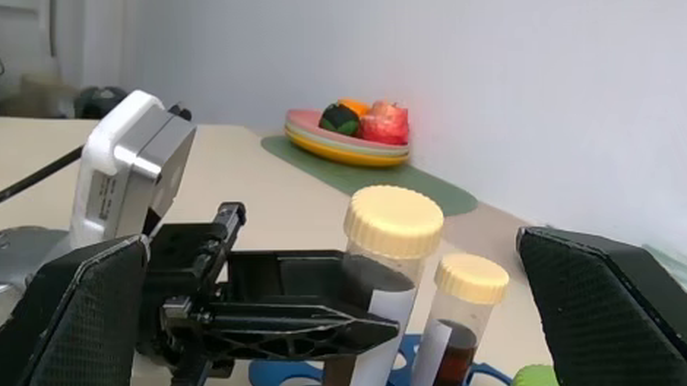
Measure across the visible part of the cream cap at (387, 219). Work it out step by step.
Actual size ≈ 3.6 cm
Opposite edges: (348, 209), (441, 235)
Size in the image = √((441 − 348)² + (235 − 209)²) = 97 px
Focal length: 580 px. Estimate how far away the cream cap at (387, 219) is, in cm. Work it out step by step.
Depth = focal length × actual size ÷ size in the image = 580 × 3.6 ÷ 97 = 21.5 cm
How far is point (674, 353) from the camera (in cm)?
6.4
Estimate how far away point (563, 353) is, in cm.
8.9
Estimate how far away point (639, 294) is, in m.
0.072
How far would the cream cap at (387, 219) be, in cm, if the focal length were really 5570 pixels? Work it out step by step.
Depth = focal length × actual size ÷ size in the image = 5570 × 3.6 ÷ 97 = 206.7 cm
